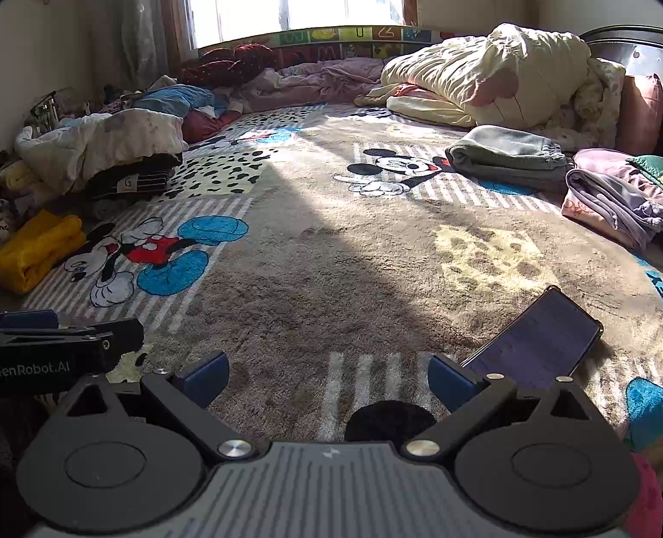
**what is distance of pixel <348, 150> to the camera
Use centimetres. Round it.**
About 67 centimeters.

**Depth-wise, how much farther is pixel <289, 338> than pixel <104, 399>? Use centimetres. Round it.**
About 21 centimeters.

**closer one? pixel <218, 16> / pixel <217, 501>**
Pixel <217, 501>.

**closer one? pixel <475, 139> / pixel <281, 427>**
Pixel <281, 427>.

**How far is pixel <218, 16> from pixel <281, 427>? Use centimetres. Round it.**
About 219 centimeters.

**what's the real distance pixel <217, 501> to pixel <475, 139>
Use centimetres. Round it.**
About 68 centimeters.

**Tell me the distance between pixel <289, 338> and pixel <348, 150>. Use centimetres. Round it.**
About 51 centimeters.

